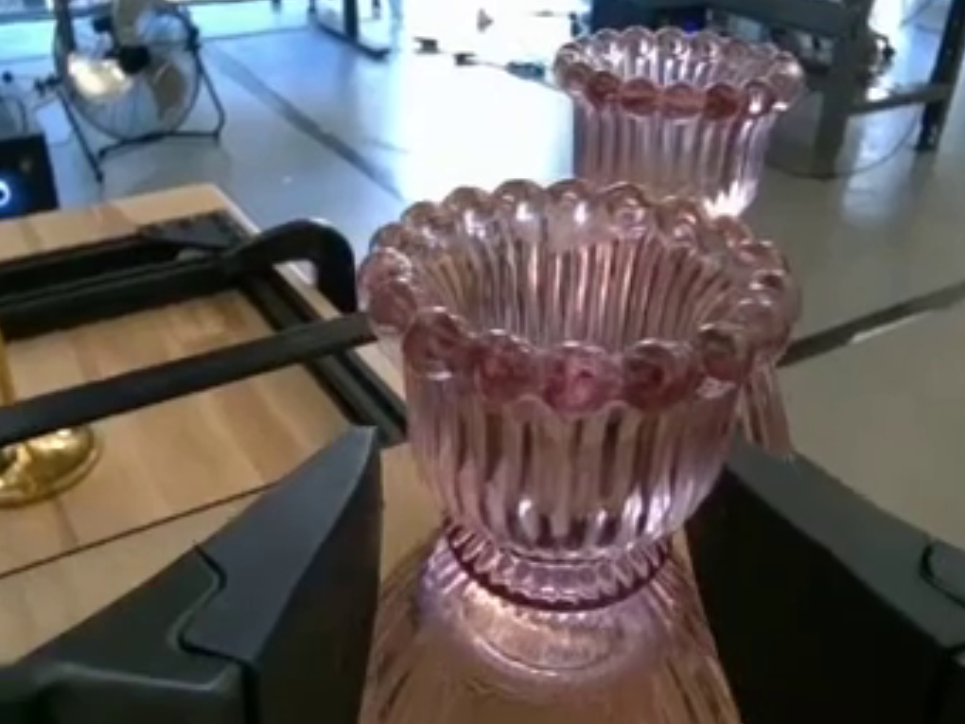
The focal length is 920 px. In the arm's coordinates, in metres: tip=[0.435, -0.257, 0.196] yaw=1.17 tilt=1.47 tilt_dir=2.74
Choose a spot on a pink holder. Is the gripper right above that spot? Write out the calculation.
Pink holder: pixel (571, 427)
Spot straight below the gripper: (552, 472)
Offset right in the image ≈ -0.001 m
Offset up in the image ≈ -0.021 m, ignoring height (the point only appears above the landing spot because of the viewpoint)
Image right, in the arm's axes = (cos(yaw), sin(yaw)) = (cos(1.17), sin(1.17)) = (0.390, 0.921)
Image up, in the arm's axes = (-sin(yaw), cos(yaw)) = (-0.921, 0.390)
Move = offset right × image right + offset up × image up = -0.001 × (0.390, 0.921) + (-0.021) × (-0.921, 0.390) = (0.019, -0.009) m
New position = tip + move = (0.435, -0.257) + (0.019, -0.009) = (0.454, -0.266) m
Length of the move = √(0.019² + (-0.009)²) = 0.021 m
Lined up (within 0.02 m)? 0.021 ≥ 0.02, so no
